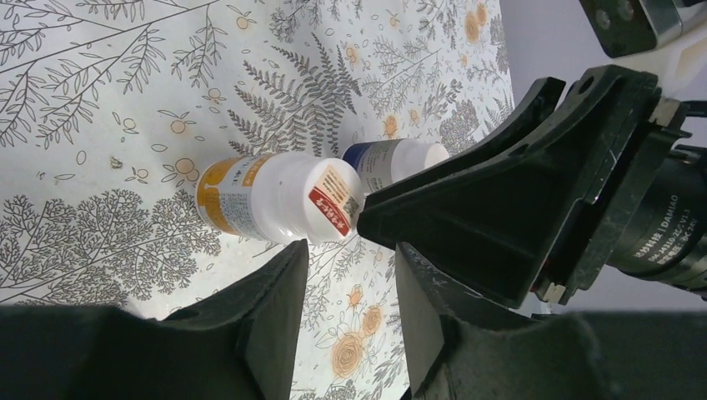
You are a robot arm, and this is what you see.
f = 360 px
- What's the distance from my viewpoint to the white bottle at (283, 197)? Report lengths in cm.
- 16.2 centimetres
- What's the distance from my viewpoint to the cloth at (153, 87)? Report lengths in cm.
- 20.9 centimetres
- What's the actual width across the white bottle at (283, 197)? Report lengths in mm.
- 44 millimetres
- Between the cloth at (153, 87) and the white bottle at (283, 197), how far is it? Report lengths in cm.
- 11.8 centimetres
